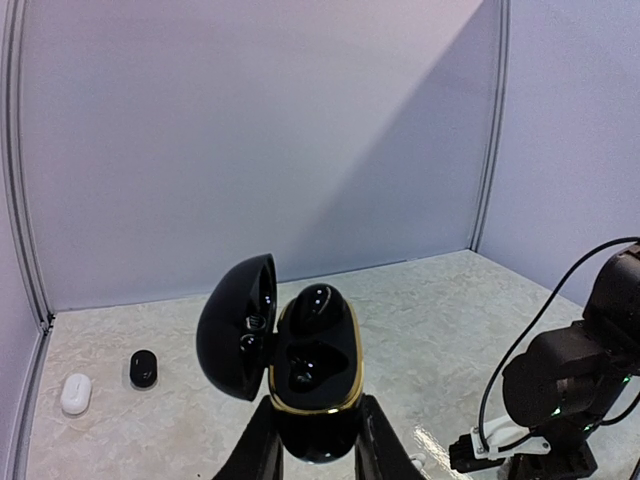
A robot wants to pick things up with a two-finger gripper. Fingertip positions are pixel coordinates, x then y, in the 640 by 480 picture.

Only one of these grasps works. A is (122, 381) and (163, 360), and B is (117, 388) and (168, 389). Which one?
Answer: A

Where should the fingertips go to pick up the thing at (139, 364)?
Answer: [[125, 372], [164, 370]]

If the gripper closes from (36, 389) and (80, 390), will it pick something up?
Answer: No

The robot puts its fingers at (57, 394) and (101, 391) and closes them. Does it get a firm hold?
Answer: Yes

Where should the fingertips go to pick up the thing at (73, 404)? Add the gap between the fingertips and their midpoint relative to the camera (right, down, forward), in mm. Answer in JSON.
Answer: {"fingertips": [[59, 396], [96, 397]], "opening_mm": 58, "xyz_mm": [-317, 214, 340]}

